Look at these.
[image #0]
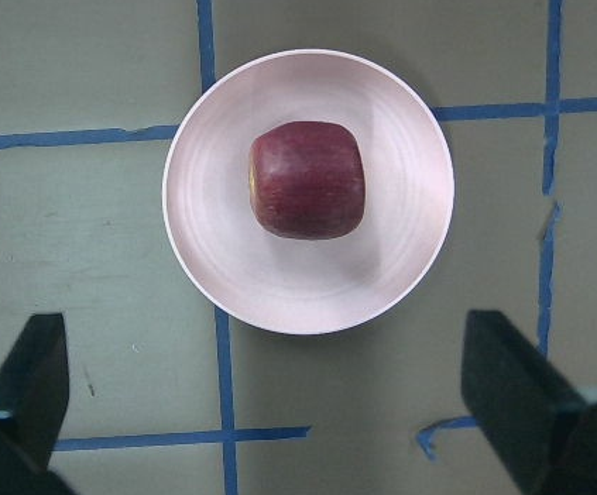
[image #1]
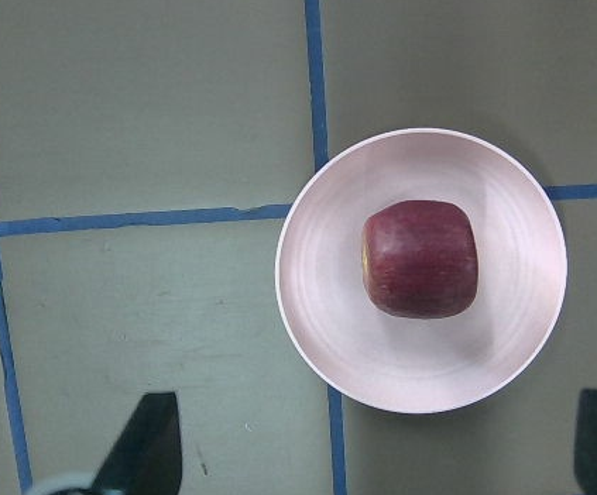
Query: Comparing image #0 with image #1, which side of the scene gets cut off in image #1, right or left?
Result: Right.
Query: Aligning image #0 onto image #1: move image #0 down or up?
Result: Down.
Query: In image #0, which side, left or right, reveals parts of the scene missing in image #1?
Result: Right.
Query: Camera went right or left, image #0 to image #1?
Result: Left.
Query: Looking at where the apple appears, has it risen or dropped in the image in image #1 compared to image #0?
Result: Dropped.
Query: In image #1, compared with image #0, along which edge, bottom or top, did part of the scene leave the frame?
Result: Bottom.
